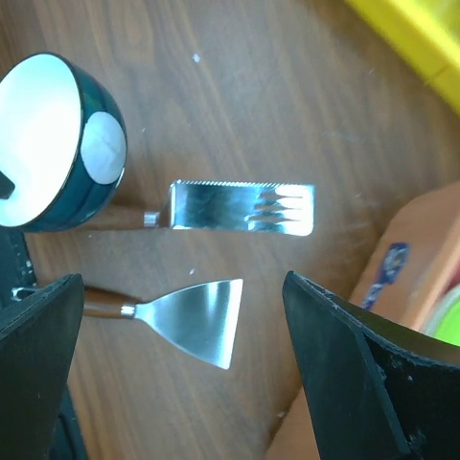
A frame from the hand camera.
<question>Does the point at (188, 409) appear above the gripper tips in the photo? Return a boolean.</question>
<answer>False.</answer>
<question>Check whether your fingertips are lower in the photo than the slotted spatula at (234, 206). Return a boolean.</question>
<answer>True.</answer>
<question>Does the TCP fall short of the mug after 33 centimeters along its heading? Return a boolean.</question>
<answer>false</answer>
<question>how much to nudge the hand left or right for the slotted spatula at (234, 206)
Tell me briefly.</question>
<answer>Maybe 4.8 centimeters to the right.</answer>
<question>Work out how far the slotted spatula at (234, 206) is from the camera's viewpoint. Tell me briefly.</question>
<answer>Its depth is about 37.0 centimeters.</answer>
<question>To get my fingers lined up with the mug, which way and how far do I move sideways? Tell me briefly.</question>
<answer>9.1 centimeters to the left to line up with the mug.</answer>
